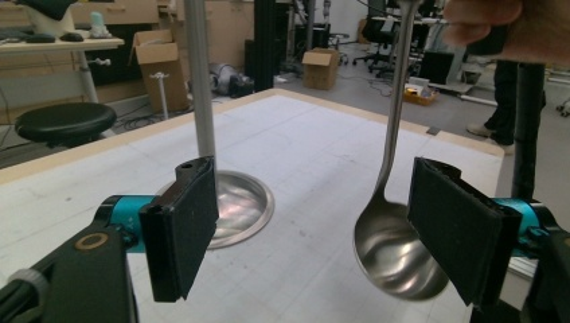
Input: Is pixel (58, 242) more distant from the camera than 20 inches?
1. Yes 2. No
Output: 2.
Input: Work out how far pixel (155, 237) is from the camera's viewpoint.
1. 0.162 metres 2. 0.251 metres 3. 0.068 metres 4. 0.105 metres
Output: 3.
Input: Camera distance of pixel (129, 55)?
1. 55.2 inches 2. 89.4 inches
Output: 2.
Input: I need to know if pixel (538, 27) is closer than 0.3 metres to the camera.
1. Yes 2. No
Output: 1.
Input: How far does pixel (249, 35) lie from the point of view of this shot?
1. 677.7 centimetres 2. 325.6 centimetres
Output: 2.
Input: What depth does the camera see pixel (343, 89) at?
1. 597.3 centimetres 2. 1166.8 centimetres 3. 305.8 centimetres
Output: 3.
